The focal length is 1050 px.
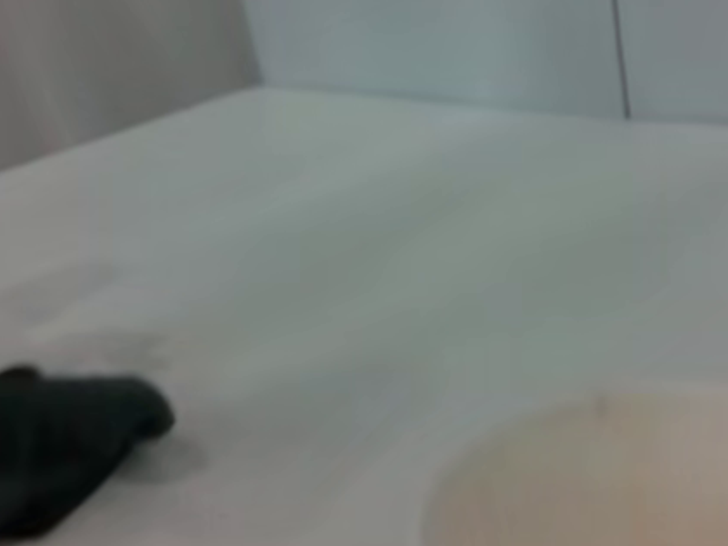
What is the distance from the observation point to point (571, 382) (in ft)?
1.150

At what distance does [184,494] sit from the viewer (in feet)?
1.106

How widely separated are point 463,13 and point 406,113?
81 millimetres

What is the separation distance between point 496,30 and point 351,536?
1.392 ft

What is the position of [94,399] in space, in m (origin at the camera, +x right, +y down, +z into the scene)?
(-0.085, 0.040, 0.340)

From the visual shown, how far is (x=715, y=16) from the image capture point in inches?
20.71

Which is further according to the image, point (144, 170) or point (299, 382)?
point (144, 170)

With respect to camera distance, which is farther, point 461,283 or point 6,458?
point 461,283

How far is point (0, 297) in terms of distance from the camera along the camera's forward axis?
0.542 meters

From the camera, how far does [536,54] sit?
2.067 feet

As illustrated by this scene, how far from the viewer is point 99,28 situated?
1.417m

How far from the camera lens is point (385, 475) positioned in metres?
0.322

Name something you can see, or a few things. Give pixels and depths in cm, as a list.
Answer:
- rag [4,453]: 34.3 cm

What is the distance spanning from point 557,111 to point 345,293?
24.3cm

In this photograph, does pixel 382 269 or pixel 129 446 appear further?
pixel 382 269

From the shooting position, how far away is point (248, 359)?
0.418 meters

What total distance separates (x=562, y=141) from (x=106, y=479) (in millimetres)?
338

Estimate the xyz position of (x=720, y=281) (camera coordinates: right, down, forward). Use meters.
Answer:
(0.136, 0.003, 0.395)
